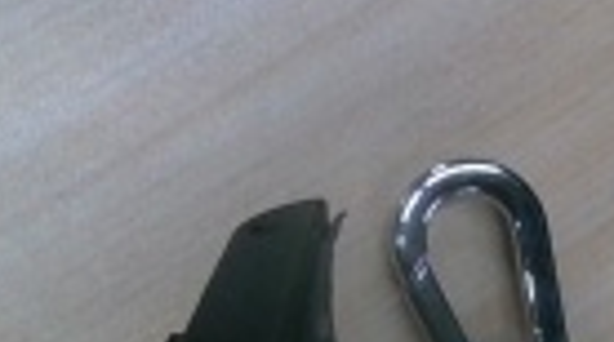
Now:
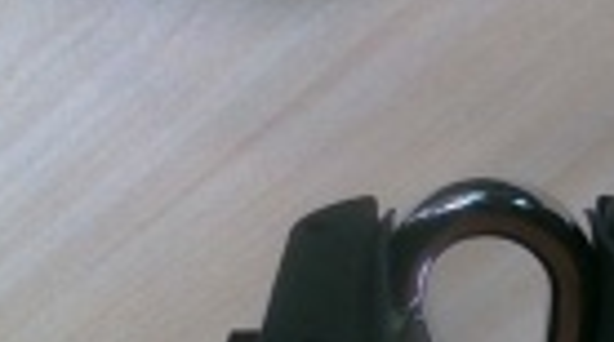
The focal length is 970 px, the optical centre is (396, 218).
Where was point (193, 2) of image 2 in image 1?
out of view
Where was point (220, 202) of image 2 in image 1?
[185, 168]
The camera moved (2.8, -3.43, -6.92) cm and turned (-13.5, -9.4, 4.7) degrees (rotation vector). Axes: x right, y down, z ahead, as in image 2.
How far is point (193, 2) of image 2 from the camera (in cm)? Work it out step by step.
Same point in image 1: out of view, so can't triangulate
Depth ≈ 19.5 cm
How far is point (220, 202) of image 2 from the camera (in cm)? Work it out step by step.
Same point in image 1: (185, 168)
Lens distortion: small
Corrected for the turn = (185, 168) rotated by (13.5, 9.4, -4.7) degrees = (330, -53)
Shift in y = -53 - 202 = -255 px
Pixels from centre = -53 - 218 = -271 px
Depth = (focal length × move down - pixels from centre × move ahead) / shift = (970 × (-3.43) - (-271) × (-6.92)) / (-255) = (-3327.1 - 1875.32) / (-255) = -5202.42 / (-255) = 20.4 cm
